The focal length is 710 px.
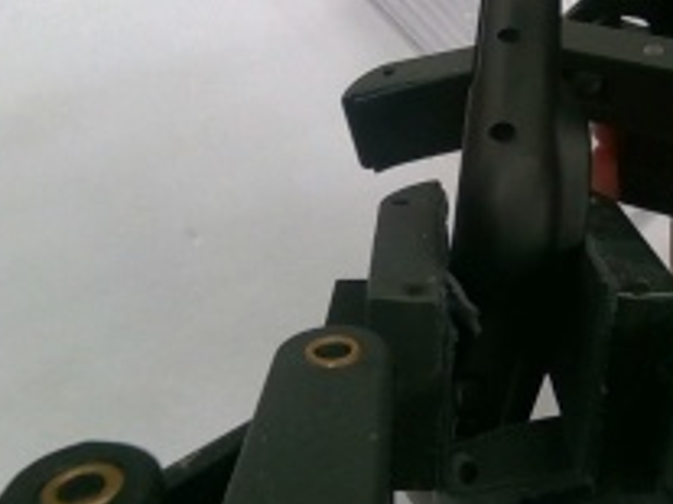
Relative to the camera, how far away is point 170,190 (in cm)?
28.3

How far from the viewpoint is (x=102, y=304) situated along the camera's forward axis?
254 mm

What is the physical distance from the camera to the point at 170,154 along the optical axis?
0.290 metres

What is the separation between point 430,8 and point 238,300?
0.666 feet

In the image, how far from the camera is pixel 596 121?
15.0 cm

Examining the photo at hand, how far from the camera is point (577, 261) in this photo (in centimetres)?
8.8

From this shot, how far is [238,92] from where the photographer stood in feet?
1.030

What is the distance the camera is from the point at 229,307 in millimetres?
266

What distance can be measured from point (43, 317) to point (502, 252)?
200 mm

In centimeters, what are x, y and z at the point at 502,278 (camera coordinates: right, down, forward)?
(2.1, 0.3, 8.7)

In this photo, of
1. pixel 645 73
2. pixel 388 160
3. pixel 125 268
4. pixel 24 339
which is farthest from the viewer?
pixel 125 268

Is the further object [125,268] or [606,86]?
[125,268]

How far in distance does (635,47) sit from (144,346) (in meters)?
0.184

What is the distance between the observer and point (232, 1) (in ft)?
1.112

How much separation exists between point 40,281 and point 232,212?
0.236 feet

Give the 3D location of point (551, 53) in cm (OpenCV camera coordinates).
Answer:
(3.1, -2.8, 9.7)

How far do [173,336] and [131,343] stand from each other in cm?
1.4

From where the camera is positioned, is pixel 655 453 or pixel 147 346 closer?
pixel 655 453

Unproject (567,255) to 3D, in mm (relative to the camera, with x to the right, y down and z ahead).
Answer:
(29, 0, 87)

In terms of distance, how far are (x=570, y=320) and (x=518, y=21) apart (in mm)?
45

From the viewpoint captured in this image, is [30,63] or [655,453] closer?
[655,453]

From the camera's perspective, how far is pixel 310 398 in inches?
2.62

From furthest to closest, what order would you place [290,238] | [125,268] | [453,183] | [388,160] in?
[453,183] > [290,238] > [125,268] > [388,160]
